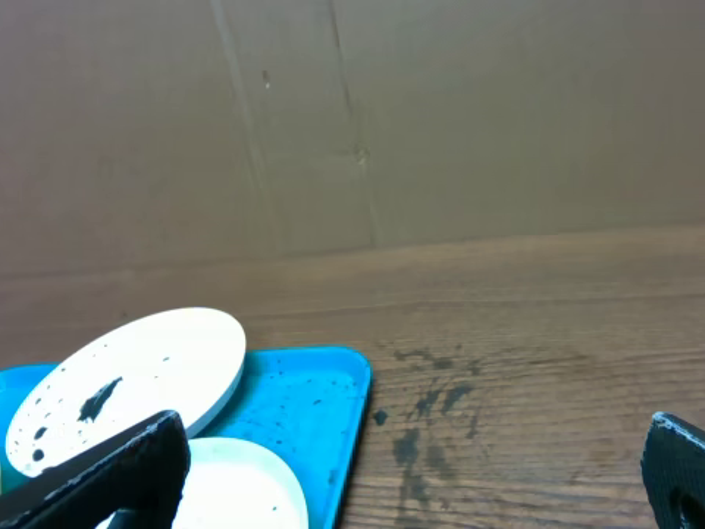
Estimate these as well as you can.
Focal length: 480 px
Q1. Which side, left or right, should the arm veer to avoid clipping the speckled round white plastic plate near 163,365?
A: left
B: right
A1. B

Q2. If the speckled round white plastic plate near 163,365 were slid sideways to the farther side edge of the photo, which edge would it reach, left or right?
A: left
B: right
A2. B

